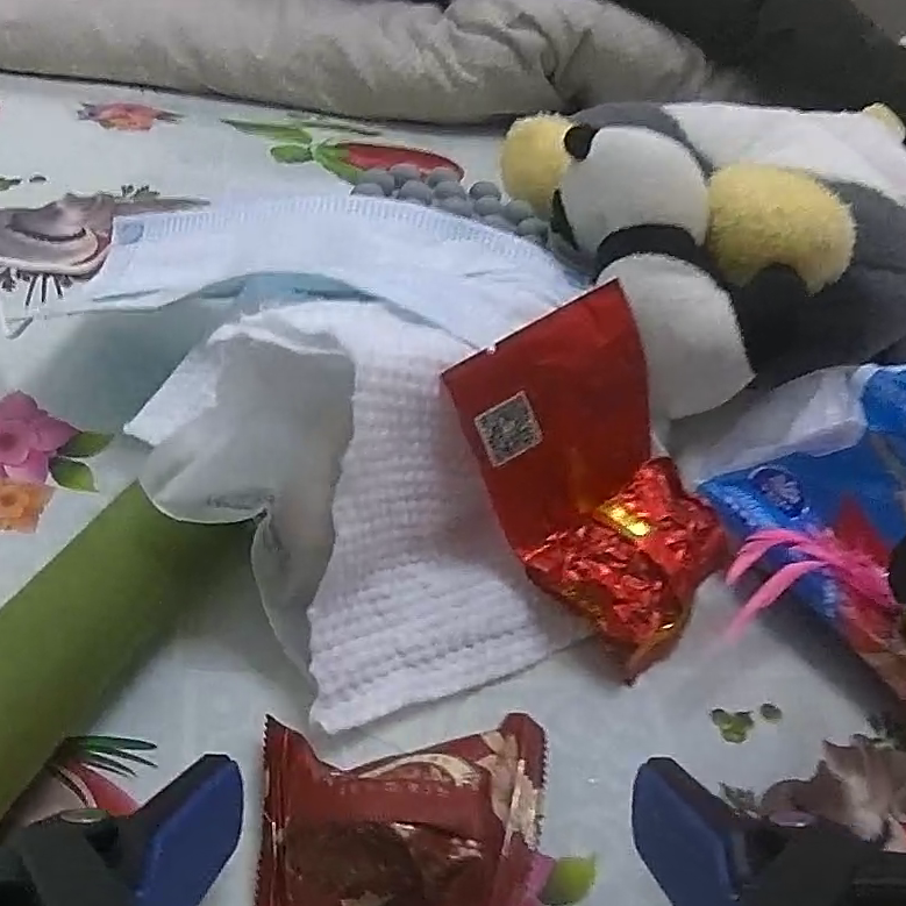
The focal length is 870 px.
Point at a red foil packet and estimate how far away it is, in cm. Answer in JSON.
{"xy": [419, 835], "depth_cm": 16.0}
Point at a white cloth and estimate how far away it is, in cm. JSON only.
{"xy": [309, 420], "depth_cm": 18.2}
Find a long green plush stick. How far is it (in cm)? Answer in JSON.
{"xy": [37, 672], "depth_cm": 16.5}
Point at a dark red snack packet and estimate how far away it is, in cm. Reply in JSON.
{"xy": [600, 520], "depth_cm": 23.2}
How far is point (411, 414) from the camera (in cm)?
19.3
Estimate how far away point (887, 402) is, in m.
0.25
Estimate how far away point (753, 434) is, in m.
0.28
